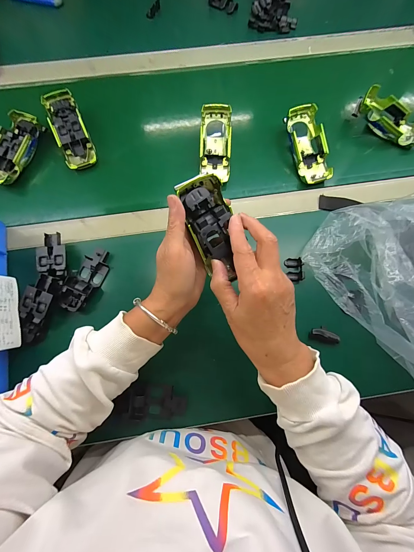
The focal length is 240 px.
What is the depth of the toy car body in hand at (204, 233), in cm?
28.0
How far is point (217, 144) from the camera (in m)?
0.418
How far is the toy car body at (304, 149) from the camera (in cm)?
43.6
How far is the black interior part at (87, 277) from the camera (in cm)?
38.0
